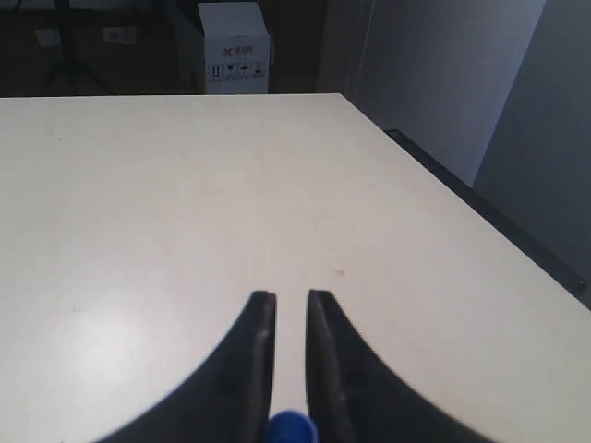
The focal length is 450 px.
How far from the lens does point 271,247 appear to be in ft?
1.367

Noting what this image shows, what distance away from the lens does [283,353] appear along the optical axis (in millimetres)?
85

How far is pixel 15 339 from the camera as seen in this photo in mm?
308

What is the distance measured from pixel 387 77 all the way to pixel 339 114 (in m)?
0.681

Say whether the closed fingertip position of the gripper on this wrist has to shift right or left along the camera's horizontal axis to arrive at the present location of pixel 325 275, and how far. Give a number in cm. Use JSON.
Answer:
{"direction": "right", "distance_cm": 2.8}

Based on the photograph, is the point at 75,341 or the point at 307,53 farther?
the point at 307,53

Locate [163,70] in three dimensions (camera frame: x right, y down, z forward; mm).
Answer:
(-477, -486, 1679)

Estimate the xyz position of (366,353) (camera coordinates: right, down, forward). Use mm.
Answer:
(14, 29, 87)

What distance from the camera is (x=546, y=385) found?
0.327 m

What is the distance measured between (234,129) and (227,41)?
0.849 m

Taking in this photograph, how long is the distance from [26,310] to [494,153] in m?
0.859

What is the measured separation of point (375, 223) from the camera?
18.42 inches

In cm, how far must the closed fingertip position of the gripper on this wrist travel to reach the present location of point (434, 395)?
23.3

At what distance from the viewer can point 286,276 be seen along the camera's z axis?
38.8cm

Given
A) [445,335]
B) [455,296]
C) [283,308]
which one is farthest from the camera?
[455,296]

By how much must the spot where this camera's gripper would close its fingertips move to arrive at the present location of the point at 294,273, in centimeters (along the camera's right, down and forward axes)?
(0.1, 2.9, 27.2)

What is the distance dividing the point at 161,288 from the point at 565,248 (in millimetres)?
705

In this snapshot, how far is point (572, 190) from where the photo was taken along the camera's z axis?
758mm

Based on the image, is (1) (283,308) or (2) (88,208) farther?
(2) (88,208)

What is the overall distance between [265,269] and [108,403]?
0.158m

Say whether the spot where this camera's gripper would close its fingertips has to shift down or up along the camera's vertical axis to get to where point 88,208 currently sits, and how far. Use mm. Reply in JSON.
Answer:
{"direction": "up", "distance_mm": 27}

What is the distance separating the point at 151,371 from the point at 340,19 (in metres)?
1.465

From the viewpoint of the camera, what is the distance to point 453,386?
31.7cm

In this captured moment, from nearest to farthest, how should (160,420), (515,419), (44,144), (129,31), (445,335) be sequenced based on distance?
(160,420) → (515,419) → (445,335) → (44,144) → (129,31)

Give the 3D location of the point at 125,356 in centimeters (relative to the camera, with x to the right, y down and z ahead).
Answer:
(-11.3, 10.3, 30.7)

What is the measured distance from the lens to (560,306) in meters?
0.398

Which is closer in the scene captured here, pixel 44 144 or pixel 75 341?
pixel 75 341
